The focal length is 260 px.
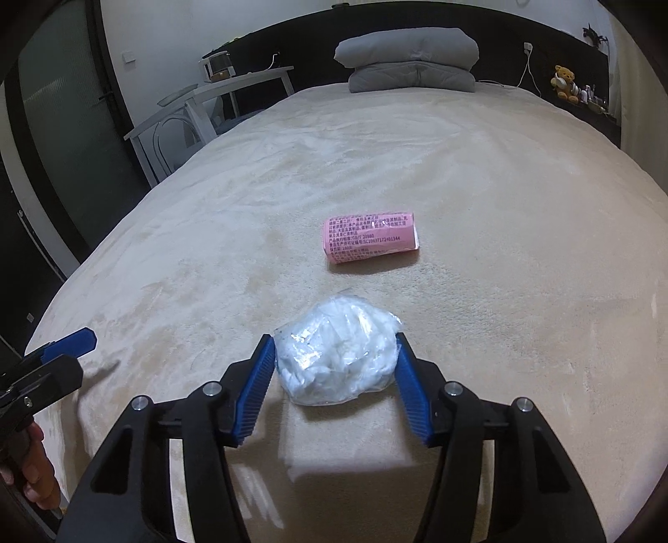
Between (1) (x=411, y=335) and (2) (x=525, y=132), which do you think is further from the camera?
(2) (x=525, y=132)

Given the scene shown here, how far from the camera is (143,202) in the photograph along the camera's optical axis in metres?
0.461

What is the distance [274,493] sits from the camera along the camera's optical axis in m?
0.089

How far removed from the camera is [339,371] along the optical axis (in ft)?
0.304

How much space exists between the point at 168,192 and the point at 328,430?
53.4cm

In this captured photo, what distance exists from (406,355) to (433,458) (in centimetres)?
5.5

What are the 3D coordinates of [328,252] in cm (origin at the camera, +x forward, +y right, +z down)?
(17.1, -0.1, -1.6)

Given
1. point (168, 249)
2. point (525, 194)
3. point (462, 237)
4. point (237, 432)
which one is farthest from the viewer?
point (168, 249)

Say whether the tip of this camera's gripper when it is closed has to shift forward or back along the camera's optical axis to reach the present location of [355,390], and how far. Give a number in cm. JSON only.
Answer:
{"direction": "back", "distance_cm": 3.5}

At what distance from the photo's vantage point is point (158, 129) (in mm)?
1007

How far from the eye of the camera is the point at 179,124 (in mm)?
1156

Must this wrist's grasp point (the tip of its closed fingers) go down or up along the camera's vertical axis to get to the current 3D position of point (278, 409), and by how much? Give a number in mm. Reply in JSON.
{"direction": "down", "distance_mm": 35}

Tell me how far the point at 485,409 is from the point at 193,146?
165.0cm

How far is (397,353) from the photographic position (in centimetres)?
10.0

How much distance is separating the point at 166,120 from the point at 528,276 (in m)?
1.665

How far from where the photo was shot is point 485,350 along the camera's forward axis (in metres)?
0.119

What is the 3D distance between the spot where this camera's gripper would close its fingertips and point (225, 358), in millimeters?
75

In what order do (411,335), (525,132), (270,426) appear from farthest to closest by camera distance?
1. (525,132)
2. (411,335)
3. (270,426)

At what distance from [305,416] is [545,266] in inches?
7.54

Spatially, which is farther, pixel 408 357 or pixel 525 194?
pixel 525 194

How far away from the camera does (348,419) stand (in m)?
0.112

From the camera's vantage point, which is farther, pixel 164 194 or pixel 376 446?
pixel 164 194

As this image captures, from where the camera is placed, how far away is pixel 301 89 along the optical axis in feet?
4.604

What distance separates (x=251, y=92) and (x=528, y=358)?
204.4 cm

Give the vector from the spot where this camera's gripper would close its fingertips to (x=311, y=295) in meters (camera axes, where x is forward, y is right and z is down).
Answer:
(0.043, -0.014, -0.024)

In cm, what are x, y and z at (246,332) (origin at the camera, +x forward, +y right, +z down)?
(16.3, -5.6, 3.7)

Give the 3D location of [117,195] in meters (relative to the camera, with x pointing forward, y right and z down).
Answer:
(0.976, -1.158, -0.440)
